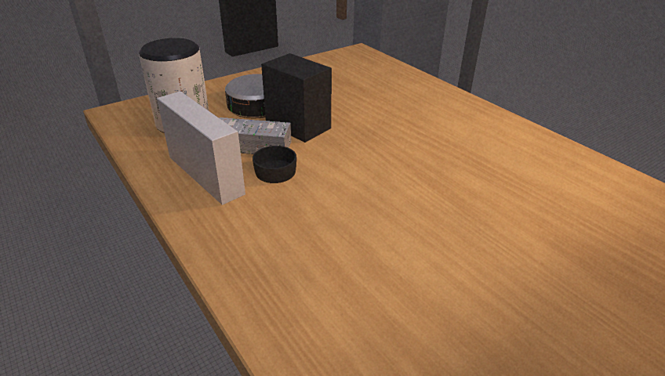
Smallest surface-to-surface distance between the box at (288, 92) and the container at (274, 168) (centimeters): 4.9 cm
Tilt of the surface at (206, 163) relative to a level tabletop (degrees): 90 degrees
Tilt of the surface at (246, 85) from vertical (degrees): 90 degrees
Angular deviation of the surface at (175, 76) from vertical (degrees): 0 degrees
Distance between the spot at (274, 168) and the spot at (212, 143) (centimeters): 8.9 cm
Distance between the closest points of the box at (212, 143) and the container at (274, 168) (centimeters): 2.7 cm
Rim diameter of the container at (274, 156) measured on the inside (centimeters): 4.8 cm
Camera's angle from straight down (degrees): 54 degrees
